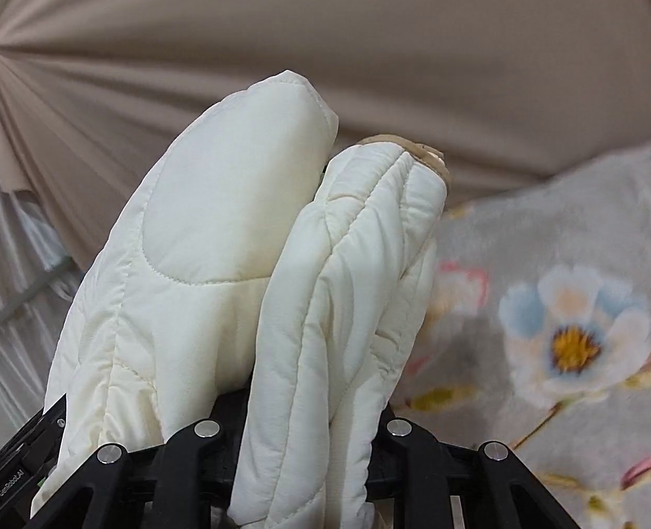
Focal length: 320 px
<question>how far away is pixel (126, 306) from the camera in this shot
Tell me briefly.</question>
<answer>The depth of pixel (126, 306) is 4.3 in.</answer>
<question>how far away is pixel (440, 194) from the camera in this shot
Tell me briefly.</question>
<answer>The depth of pixel (440, 194) is 4.4 in.</answer>
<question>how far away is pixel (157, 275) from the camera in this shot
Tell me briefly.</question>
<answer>The depth of pixel (157, 275) is 4.2 in.</answer>
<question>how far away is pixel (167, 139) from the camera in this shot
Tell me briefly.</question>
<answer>The depth of pixel (167, 139) is 18.0 in.</answer>
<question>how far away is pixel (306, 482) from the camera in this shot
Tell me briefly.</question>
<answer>The depth of pixel (306, 482) is 2.5 in.</answer>
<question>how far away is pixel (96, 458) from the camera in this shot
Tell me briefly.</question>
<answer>The depth of pixel (96, 458) is 2.2 in.</answer>
